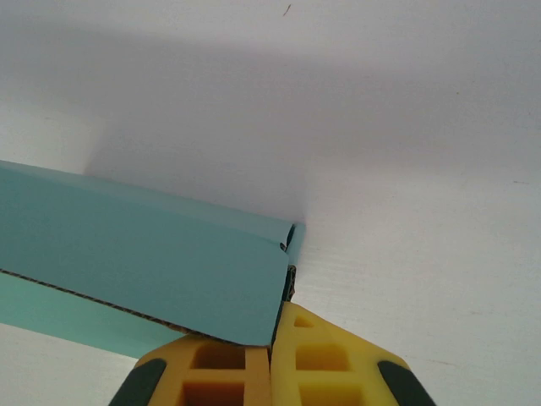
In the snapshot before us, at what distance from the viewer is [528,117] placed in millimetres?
186

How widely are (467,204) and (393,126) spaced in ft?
0.20

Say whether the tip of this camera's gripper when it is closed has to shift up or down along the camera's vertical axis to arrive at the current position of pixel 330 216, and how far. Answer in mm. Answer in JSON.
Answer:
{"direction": "up", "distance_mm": 27}

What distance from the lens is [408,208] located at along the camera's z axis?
19.5 cm

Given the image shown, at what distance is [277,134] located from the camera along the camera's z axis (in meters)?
0.20

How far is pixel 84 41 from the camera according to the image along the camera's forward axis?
0.712 feet

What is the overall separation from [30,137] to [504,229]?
0.31m

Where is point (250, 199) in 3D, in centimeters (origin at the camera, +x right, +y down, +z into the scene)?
(-1.4, -0.2, 20.6)

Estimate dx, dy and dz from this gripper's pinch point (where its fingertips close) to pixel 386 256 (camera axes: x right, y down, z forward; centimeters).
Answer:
(6.7, -0.3, 10.3)

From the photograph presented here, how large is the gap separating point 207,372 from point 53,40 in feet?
0.83

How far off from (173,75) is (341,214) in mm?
137

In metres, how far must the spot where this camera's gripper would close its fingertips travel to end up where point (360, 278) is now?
0.12

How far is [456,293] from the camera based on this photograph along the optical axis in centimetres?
19.3

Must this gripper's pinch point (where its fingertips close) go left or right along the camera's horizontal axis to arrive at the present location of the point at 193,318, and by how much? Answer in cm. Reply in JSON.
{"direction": "left", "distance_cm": 1.8}

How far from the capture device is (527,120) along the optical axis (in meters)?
0.19

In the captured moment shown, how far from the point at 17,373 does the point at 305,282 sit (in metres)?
0.21

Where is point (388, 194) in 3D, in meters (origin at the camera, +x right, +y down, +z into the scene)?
(0.069, -0.005, 0.196)

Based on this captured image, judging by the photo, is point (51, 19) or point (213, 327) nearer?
point (213, 327)

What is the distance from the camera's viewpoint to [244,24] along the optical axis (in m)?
0.20

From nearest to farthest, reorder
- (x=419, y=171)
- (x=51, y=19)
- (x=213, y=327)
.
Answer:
(x=213, y=327), (x=419, y=171), (x=51, y=19)

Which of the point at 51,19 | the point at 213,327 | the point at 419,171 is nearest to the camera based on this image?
the point at 213,327

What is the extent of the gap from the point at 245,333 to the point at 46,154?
8.63 inches

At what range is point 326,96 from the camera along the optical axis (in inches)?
7.84

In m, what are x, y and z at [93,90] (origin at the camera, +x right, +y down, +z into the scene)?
(-0.119, -0.075, 0.217)

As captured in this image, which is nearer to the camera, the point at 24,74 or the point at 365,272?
the point at 365,272

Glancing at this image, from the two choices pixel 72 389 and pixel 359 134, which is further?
pixel 72 389

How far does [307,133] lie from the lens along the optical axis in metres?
0.20
